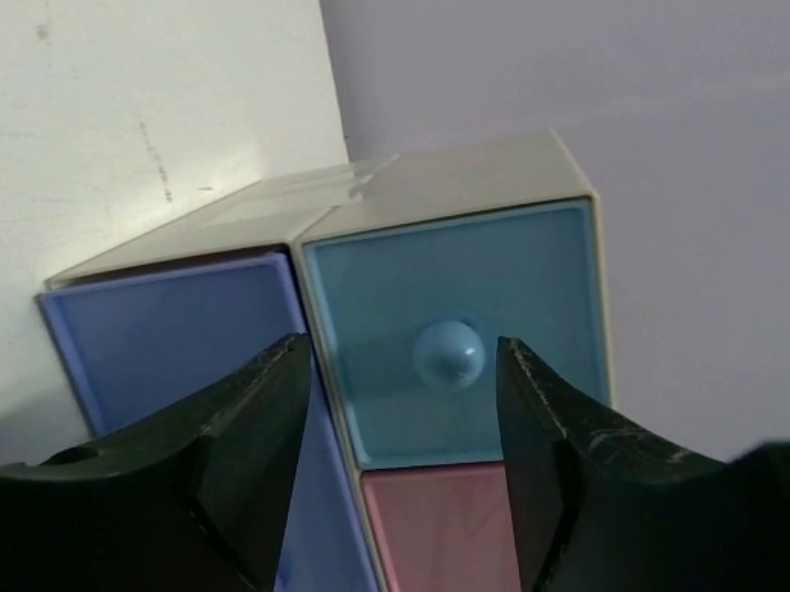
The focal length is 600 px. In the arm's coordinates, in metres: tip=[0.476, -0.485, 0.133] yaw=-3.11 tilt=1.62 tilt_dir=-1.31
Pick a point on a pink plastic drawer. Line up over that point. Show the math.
Pink plastic drawer: at (439, 519)
Where the gripper would land: (29, 411)
Offset right in the image ≈ 0.068 m
Offset up in the image ≈ -0.006 m
Image right, in the arm's axes = (cos(yaw), sin(yaw)) = (cos(-3.11), sin(-3.11)) = (-1.000, -0.032)
Image up, in the arm's axes = (-sin(yaw), cos(yaw)) = (0.032, -1.000)
Move = offset right * image right + offset up * image up = 0.068 * (-1.000, -0.032) + (-0.006) * (0.032, -1.000) = (-0.068, 0.004) m
New position = tip + move = (0.476, -0.485) + (-0.068, 0.004) = (0.408, -0.481) m
Distance to move = sqrt((-0.068)^2 + 0.004^2) = 0.068 m
Lined up before moving (within 0.02 m)? 0.068 >= 0.02, so no
